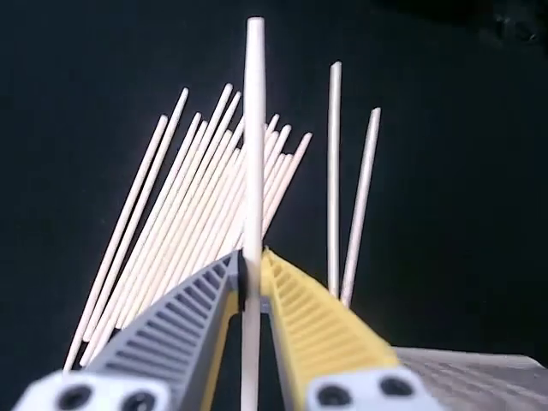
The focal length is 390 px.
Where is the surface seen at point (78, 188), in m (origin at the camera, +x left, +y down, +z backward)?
(0.134, -0.008, -0.282)

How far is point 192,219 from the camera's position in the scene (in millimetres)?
281

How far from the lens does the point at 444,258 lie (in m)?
0.284

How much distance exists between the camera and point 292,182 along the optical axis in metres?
0.289

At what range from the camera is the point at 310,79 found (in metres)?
0.301

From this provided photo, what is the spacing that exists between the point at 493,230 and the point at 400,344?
10.9 cm

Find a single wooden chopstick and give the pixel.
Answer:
[253, 129]

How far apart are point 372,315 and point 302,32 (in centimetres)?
22.0

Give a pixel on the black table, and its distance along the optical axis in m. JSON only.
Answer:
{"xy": [68, 68], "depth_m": 0.295}

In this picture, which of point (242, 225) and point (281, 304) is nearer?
point (281, 304)

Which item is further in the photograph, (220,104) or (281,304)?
(220,104)

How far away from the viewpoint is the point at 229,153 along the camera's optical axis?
0.290 m

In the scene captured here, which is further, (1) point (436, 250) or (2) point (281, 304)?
(1) point (436, 250)

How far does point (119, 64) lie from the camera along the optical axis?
29.8 centimetres

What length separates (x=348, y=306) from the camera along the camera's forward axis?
27.5 cm

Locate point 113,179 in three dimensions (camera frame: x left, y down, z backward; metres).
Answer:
(0.110, -0.015, -0.284)

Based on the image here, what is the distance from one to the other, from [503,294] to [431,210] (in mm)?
78

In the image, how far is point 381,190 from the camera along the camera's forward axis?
29.0 cm

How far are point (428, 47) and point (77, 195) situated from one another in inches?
11.42
